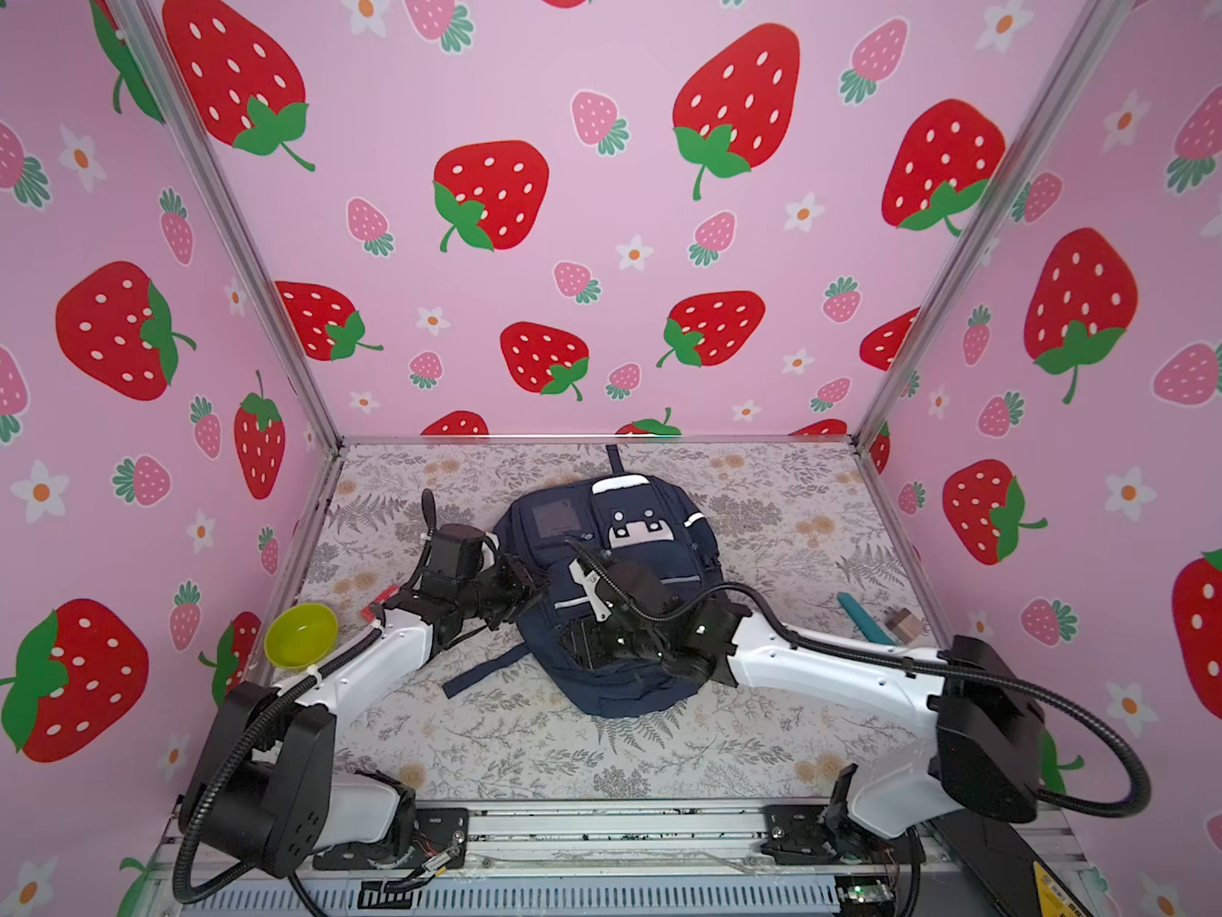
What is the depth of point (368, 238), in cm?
94.3
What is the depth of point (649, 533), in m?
0.99
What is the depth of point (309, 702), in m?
0.46
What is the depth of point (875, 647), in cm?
49.2
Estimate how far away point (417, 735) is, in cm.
84.6
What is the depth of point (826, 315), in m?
1.06
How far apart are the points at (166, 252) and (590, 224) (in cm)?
62.6
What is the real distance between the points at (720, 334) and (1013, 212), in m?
0.47
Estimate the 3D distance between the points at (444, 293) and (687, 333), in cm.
46.5
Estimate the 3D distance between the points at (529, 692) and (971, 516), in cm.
79.0
